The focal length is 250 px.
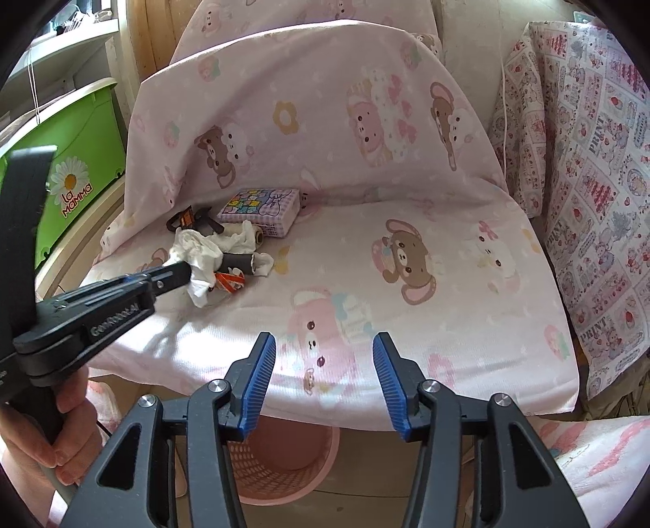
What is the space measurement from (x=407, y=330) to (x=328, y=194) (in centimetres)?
16.6

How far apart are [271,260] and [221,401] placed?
15.7cm

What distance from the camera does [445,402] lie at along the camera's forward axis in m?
0.065

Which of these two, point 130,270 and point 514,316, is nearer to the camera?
point 514,316

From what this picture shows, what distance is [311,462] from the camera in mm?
416

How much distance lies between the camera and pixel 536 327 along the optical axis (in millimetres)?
146

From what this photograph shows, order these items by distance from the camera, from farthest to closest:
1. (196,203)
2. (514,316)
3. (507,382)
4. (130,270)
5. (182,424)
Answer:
(196,203) > (130,270) > (514,316) > (507,382) > (182,424)

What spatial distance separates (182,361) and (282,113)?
9.19 inches

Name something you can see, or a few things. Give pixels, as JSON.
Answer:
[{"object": "patterned cloth", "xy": [601, 171]}, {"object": "green bin", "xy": [77, 163]}]

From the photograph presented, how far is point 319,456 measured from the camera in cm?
41.6

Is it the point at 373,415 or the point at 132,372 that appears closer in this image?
the point at 373,415

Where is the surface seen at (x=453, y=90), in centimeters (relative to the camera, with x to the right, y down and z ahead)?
(13.5, -19.2, 18.3)

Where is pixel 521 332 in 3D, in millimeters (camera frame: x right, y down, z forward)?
(154, 46, 146)

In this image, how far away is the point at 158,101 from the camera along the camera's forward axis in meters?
0.179

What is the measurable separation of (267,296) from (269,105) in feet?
0.586

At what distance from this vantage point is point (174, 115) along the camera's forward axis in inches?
7.37

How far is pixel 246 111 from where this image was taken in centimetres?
20.2

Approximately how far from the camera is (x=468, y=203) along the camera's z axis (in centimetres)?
25.5
